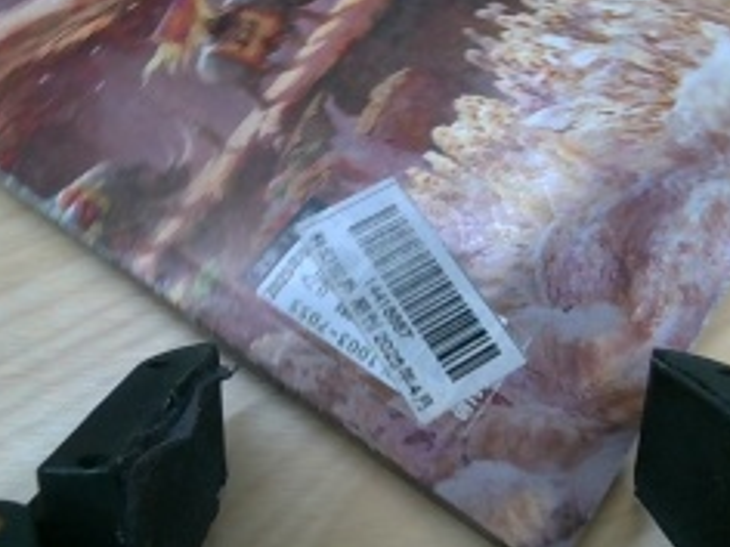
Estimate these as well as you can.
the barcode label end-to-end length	0.040 m
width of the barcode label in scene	0.020 m
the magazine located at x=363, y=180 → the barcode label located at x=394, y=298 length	0.023 m
